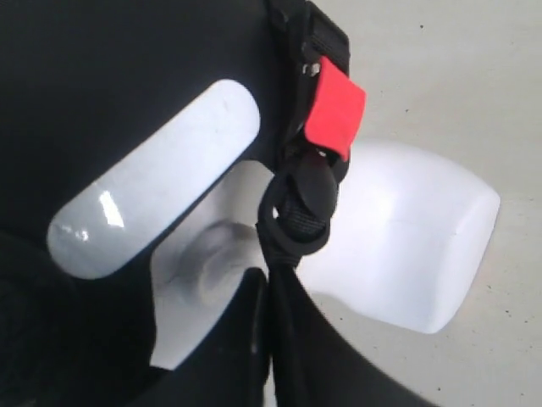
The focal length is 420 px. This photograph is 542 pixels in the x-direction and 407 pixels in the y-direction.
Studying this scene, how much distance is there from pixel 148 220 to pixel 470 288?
0.930 feet

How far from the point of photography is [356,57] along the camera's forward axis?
0.42 m

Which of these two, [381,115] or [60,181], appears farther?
[381,115]

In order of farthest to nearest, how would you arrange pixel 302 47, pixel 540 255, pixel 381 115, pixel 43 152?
pixel 381 115 → pixel 540 255 → pixel 302 47 → pixel 43 152

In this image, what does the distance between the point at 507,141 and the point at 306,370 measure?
30.3 centimetres

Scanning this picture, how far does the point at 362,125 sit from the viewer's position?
411 mm

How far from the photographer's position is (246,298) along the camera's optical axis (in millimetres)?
96

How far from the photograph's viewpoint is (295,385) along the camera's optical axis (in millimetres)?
64

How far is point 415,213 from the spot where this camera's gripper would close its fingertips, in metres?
0.20

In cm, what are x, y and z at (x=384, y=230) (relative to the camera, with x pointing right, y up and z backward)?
(8.0, -3.1, -29.2)

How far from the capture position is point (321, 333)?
8.2cm

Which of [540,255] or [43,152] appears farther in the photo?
[540,255]

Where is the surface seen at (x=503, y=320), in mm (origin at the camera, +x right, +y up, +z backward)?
(167, -96, -302)

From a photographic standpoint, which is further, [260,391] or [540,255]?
[540,255]

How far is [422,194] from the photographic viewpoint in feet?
0.95

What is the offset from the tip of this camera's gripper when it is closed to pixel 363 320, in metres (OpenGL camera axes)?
(0.088, -0.094, -0.271)

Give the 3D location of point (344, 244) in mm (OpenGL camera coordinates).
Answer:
(53, -42, -298)

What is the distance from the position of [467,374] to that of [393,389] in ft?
1.01

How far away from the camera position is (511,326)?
298 millimetres

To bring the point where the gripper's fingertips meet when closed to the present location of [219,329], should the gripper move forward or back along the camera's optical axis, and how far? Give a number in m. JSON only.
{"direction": "back", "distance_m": 0.037}

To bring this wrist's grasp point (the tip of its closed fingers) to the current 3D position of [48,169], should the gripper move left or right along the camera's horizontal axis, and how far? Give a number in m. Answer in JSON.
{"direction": "left", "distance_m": 0.053}

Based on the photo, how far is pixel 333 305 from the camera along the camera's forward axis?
1.371ft

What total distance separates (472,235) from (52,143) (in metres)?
0.28

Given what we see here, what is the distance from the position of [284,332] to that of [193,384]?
2.4 cm

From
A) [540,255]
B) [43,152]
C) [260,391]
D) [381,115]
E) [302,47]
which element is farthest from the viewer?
[381,115]

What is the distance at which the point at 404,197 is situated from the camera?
0.29 meters

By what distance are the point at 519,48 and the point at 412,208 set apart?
0.15 m
